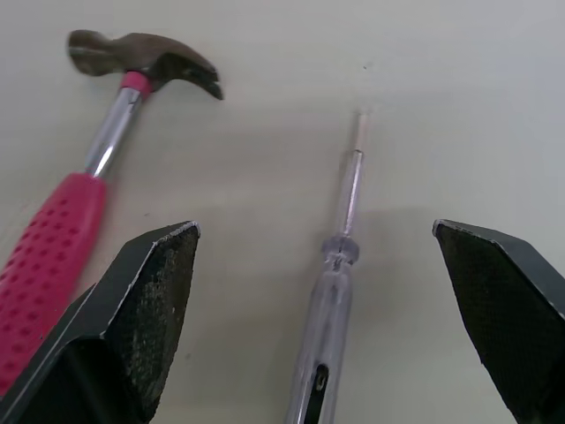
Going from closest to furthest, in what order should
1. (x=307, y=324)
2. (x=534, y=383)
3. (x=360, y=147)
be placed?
(x=534, y=383) → (x=307, y=324) → (x=360, y=147)

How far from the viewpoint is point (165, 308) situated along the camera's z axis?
0.236 feet

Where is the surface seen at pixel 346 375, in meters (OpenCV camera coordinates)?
(0.017, 0.045, 0.093)

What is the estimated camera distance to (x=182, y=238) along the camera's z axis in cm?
8.4

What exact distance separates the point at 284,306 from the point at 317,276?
0.046 ft

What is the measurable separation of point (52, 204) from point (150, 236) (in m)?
0.07

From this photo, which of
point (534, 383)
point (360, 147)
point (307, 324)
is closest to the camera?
point (534, 383)

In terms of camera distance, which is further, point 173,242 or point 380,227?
point 380,227

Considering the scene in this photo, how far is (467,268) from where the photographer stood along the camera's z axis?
82mm

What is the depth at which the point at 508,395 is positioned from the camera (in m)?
0.07

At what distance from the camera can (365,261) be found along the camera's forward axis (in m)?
0.11

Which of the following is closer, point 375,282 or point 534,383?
point 534,383

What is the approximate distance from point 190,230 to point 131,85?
0.292 feet

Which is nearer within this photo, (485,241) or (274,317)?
(485,241)

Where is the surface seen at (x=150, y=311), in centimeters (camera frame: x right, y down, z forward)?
(-2.6, 1.9, 6.6)

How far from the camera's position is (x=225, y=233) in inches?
4.61

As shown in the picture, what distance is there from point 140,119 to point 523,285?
14.0 centimetres

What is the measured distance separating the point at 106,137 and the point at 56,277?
5.8 centimetres

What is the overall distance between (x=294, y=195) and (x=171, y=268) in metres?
0.06

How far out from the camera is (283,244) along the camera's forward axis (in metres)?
0.12

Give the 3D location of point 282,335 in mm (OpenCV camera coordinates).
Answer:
(0, 36, 102)

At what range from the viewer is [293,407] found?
88 mm

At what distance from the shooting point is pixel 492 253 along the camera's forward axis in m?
0.07
